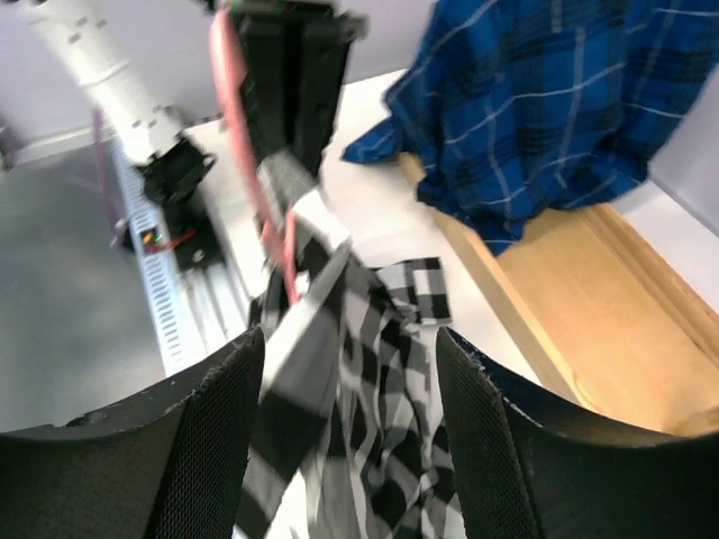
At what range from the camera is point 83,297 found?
613mm

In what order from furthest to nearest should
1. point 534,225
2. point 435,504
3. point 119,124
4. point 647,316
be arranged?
point 534,225, point 647,316, point 119,124, point 435,504

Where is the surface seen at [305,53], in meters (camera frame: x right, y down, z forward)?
(-0.029, -0.116, 0.232)

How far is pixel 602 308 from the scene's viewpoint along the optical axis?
61.2 centimetres

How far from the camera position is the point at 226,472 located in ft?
0.34

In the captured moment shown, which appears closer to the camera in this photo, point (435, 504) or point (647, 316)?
point (435, 504)

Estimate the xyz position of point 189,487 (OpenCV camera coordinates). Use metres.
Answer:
(-0.031, 0.039, 0.080)

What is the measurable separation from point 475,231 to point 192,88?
61.5cm

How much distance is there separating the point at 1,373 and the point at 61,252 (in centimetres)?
19.1

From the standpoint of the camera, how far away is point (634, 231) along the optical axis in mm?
633

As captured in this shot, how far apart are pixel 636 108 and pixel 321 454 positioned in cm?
65.6

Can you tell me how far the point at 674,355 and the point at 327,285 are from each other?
1.908 ft

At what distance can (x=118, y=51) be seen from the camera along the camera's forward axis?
49.2cm

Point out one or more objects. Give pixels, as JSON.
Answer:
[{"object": "shirt", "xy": [376, 361]}, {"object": "hanger", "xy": [237, 135]}]

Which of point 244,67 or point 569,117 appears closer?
point 244,67

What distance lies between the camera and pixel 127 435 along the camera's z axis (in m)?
0.06

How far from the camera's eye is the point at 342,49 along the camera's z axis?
9.28 inches

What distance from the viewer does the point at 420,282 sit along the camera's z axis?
2.081 feet
